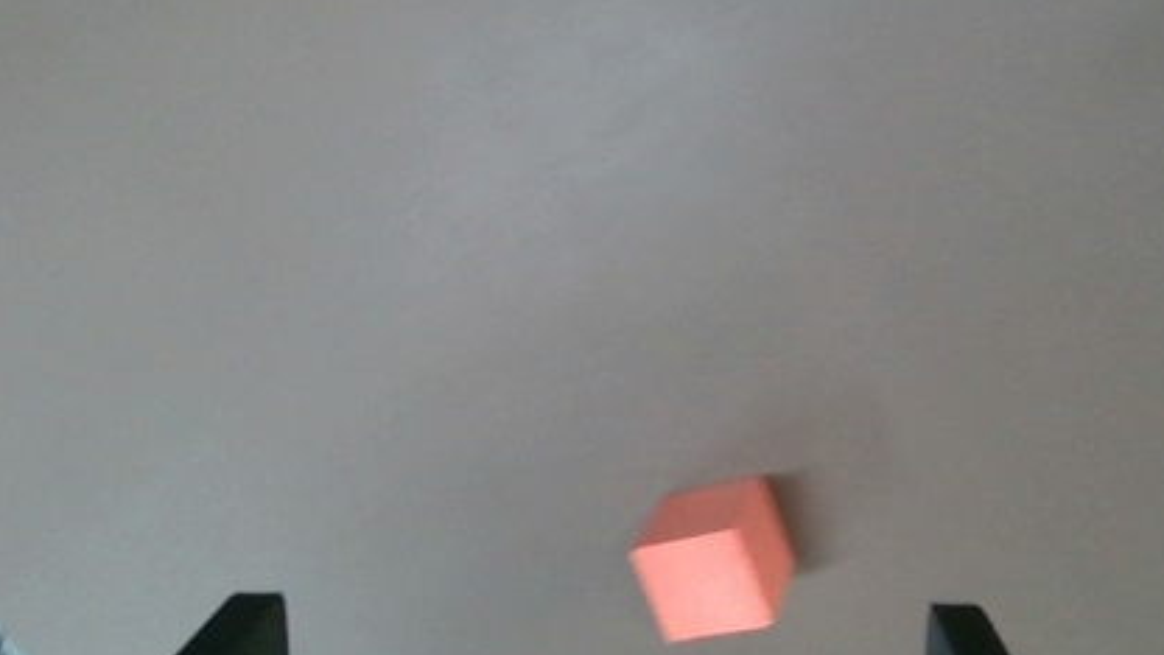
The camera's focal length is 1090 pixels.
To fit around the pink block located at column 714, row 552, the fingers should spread 8.7cm.
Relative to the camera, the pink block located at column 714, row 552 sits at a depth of 56.9cm.
